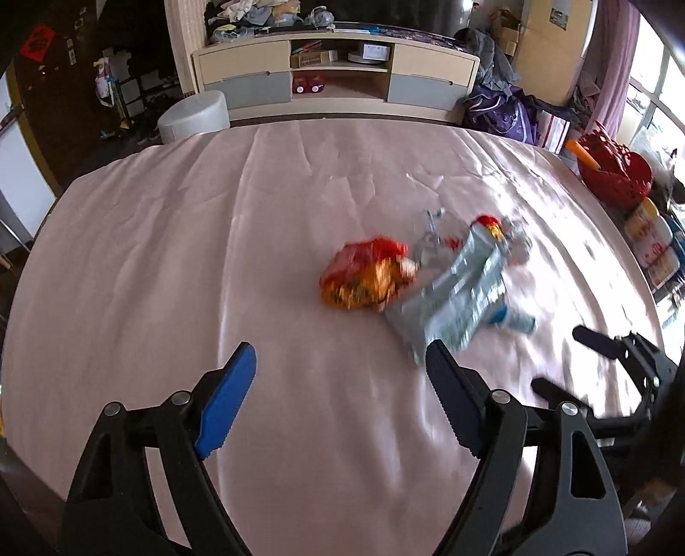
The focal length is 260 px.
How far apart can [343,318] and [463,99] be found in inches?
61.06

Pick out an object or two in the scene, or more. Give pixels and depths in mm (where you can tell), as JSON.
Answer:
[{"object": "long silver foil bag", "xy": [457, 294], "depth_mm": 171}, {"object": "crumpled orange-red wrapper", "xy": [363, 278], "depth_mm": 169}, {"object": "grey stool", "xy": [192, 115], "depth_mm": 749}, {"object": "red basket", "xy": [612, 170]}, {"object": "low cabinet", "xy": [333, 73], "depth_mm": 1214}]

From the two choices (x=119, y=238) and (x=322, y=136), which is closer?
(x=119, y=238)

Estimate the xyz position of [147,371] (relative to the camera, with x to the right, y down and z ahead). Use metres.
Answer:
(-0.149, 0.073, 0.149)

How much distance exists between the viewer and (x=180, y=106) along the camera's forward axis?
826mm

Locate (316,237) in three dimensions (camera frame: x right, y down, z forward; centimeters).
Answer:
(-2.3, -3.3, 22.5)

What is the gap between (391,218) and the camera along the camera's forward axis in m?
0.24

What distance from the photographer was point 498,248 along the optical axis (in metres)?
0.19

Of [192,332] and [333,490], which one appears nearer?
[333,490]

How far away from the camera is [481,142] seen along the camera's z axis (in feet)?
1.19

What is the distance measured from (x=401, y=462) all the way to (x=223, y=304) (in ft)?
0.55

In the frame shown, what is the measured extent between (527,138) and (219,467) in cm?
180.0

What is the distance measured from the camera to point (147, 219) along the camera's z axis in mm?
232

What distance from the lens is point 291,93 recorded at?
111.7 cm

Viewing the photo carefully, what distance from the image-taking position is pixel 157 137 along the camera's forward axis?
1.11 meters

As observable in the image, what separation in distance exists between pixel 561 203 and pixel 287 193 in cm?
39.7

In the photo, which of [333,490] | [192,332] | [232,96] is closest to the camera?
[333,490]

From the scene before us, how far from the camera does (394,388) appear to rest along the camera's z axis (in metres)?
0.16
